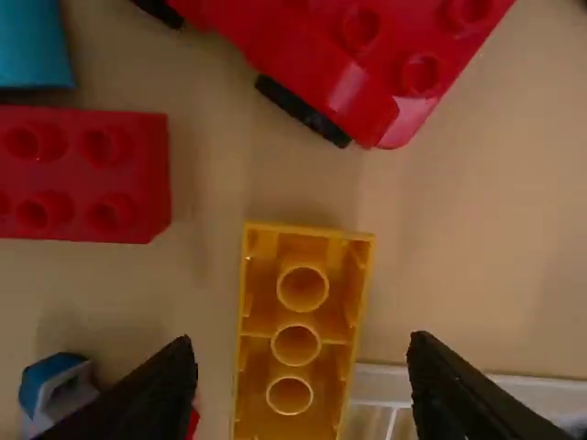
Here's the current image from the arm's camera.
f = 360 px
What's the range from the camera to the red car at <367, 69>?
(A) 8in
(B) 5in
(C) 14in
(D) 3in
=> (D) 3in
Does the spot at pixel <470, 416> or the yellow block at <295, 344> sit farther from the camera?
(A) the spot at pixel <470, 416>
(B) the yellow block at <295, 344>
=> (B) the yellow block at <295, 344>
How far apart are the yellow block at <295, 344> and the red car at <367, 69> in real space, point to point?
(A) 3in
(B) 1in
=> (A) 3in
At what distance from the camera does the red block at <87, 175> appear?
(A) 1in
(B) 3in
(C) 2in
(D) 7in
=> (B) 3in
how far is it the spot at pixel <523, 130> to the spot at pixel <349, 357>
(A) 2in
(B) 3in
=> (B) 3in
